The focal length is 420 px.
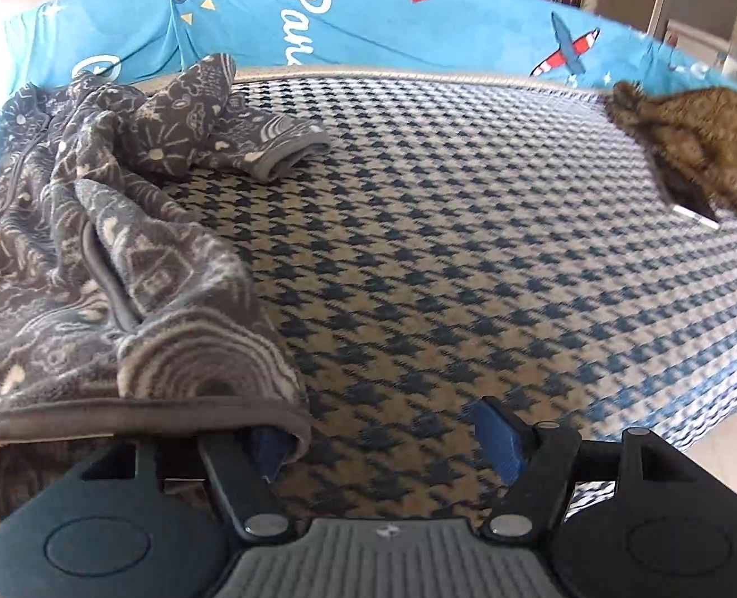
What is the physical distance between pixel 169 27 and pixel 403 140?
35.8 cm

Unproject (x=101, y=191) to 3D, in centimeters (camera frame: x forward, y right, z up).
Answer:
(18.7, -14.5, 5.8)

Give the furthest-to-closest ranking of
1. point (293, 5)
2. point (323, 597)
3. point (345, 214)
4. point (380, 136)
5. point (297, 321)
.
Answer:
point (293, 5)
point (380, 136)
point (345, 214)
point (297, 321)
point (323, 597)

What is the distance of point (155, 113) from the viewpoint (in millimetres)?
287

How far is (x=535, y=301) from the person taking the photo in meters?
0.234

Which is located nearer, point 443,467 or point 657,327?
point 443,467

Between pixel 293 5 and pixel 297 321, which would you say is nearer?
pixel 297 321

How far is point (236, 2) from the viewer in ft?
1.390

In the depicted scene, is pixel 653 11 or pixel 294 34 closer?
pixel 294 34

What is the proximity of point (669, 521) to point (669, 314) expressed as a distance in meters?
0.257

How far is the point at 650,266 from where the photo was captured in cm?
27.3

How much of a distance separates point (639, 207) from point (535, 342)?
24.3cm

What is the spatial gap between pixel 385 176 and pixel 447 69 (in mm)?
356

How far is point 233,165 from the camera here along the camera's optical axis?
29.8cm

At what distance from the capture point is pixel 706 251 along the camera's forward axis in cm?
30.0

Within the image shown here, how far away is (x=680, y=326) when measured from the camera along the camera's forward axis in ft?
0.769

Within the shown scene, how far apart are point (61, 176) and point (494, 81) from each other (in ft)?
1.894

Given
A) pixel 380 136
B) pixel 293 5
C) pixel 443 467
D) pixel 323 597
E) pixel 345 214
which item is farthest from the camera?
pixel 293 5

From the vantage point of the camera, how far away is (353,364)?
0.634 ft

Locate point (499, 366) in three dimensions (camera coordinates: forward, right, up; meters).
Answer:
(0.199, 0.065, -0.034)

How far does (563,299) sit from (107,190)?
27.2 centimetres

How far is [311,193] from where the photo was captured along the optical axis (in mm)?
299

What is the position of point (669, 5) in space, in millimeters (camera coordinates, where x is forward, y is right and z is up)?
(1253, 1472, 1482)
